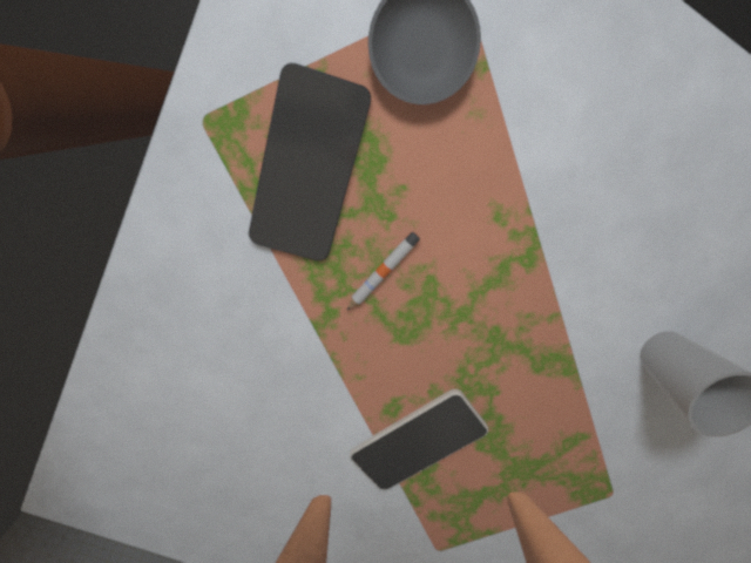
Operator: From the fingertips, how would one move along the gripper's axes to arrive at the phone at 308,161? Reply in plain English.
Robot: For the tool tip to get to the phone at 308,161, move it 6.1 cm to the left, 5.3 cm up and 29.3 cm forward.
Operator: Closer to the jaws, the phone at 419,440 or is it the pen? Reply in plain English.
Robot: Between the phone at 419,440 and the pen, the closer to the fingers is the pen.
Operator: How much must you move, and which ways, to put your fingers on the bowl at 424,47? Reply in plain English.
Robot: To land the fingertips on the bowl, translate the gripper 3.0 cm to the right, 13.6 cm up and 29.4 cm forward.
